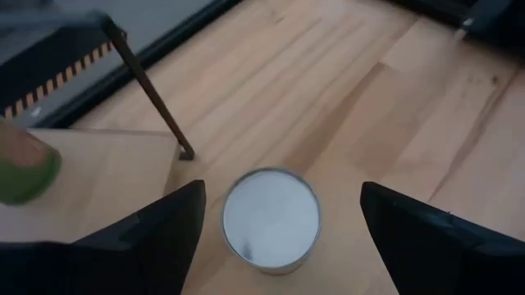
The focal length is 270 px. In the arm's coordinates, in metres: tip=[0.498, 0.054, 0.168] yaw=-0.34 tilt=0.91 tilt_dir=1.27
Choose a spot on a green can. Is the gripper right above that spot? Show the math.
Green can: at (29, 159)
Where the gripper would land: (285, 239)
Gap right in the image ≈ -0.226 m
Gap up in the image ≈ 0.075 m
Image right, in the arm's axes = (cos(yaw), sin(yaw)) = (cos(-0.34), sin(-0.34)) = (0.943, -0.333)
Image up, in the arm's axes = (-sin(yaw), cos(yaw)) = (0.333, 0.943)
Move = gap right × image right + gap up × image up = -0.226 × (0.943, -0.333) + 0.075 × (0.333, 0.943) = (-0.188, 0.146) m
Target = tip + move = (0.498, 0.054) + (-0.188, 0.146) = (0.310, 0.200) m
Distance to move = √((-0.188)² + 0.146²) = 0.238 m
Lined up (within 0.02 m)? 0.238 ≥ 0.02, so no
